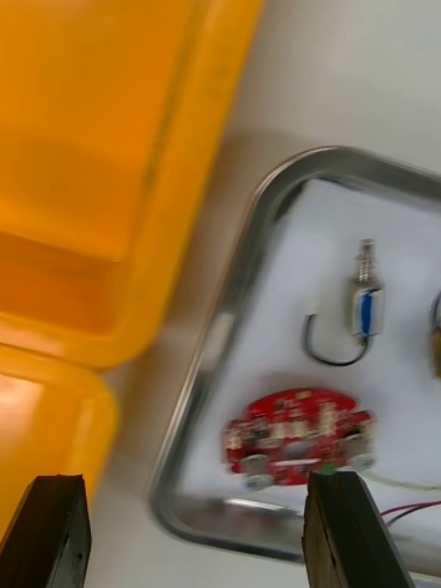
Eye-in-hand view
Let me know the depth of the point at (258, 439). Answer in a sentence. The camera sees the point at (258, 439) at a depth of 302mm.
Checking: how far is the point at (259, 505) from my camera right now? Answer in a sentence. The point at (259, 505) sits 342mm from the camera.
Which is nearer to us in this shot, the point at (393, 395) or the point at (136, 90)? Answer in a sentence. Between the point at (393, 395) and the point at (136, 90), the lens is nearest to the point at (136, 90).
How much depth separates the point at (61, 246) from the point at (379, 384)? Answer in a sentence. Relative to the camera, the point at (379, 384) is deeper than the point at (61, 246) by 49mm.
how far the point at (379, 384) from the point at (259, 505)
Answer in a sentence. A string stretched from the point at (379, 384) to the point at (259, 505) would measure 119mm.
